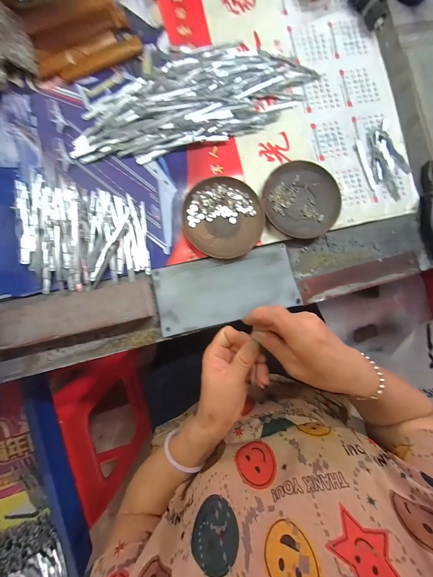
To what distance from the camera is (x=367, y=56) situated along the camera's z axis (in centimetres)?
35.9

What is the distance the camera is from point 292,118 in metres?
0.338

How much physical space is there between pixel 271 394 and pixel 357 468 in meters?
0.133

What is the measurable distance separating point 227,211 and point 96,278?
20.4cm

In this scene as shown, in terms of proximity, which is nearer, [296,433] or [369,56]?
[296,433]

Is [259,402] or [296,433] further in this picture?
[259,402]

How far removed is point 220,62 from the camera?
0.313m

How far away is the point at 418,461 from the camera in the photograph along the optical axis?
0.232m

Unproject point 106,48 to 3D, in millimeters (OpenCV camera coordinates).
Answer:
(-160, -349, 312)

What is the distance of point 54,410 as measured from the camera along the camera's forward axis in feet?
1.428

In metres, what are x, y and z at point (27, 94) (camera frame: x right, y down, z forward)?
(-0.266, -0.272, 0.302)

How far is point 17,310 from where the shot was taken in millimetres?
256

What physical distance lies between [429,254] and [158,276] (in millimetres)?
426

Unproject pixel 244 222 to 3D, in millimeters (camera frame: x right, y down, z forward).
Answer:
(41, -96, 313)

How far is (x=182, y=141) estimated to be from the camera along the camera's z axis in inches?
12.21

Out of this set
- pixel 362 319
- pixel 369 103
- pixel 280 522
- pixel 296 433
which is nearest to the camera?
pixel 280 522

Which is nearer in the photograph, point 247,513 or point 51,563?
point 247,513

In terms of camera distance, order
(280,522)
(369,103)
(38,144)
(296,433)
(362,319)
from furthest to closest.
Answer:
1. (362,319)
2. (369,103)
3. (38,144)
4. (296,433)
5. (280,522)

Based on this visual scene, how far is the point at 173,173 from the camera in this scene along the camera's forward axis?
1.041 feet

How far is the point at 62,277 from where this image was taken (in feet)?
0.924

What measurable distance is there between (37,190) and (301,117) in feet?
1.320

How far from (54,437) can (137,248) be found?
1.346 feet

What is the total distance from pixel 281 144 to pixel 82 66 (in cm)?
31.2
